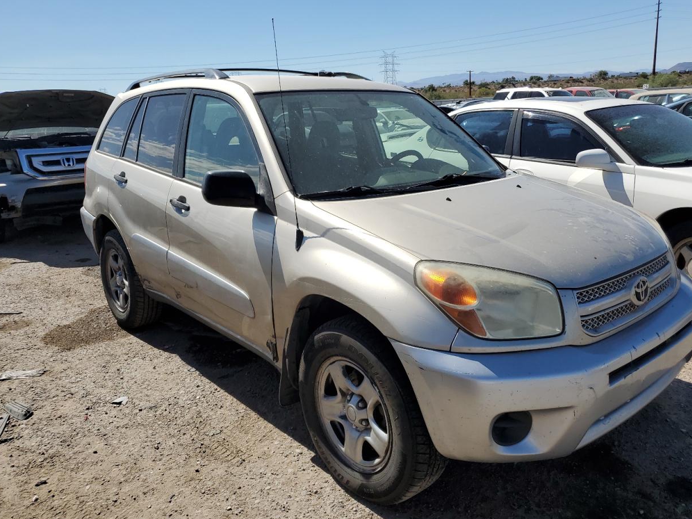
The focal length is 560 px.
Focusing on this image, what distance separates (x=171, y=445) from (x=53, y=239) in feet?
20.0

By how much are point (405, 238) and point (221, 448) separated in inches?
62.3

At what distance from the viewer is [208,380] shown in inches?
147

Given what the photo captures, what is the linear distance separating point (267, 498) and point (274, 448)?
395 mm

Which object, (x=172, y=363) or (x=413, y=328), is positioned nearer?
(x=413, y=328)

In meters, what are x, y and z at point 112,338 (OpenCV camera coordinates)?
(-1.88, 0.63, 4.47)

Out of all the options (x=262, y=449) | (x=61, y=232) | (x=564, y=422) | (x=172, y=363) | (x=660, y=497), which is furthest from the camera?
(x=61, y=232)

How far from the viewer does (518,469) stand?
271 centimetres

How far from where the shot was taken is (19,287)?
583 centimetres

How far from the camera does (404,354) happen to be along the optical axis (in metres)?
2.09

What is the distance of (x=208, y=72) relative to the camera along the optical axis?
3.61 meters

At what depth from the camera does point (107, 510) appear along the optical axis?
8.40 ft

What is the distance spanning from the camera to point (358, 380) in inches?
96.2

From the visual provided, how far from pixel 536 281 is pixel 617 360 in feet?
1.41

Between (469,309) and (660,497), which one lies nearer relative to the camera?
(469,309)

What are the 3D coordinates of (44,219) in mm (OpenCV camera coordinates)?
(-4093, -548, 7550)

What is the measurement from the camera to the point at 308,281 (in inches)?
97.3

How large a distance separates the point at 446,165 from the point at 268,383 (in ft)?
5.87

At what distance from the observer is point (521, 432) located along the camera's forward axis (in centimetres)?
209

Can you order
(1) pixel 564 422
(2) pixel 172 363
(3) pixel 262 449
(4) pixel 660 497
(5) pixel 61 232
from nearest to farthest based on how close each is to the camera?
1. (1) pixel 564 422
2. (4) pixel 660 497
3. (3) pixel 262 449
4. (2) pixel 172 363
5. (5) pixel 61 232

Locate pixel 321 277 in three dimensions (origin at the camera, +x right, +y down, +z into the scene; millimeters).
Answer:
(-106, 77, 2408)

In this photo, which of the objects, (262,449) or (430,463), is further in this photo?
(262,449)

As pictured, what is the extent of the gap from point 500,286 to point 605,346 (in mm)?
474
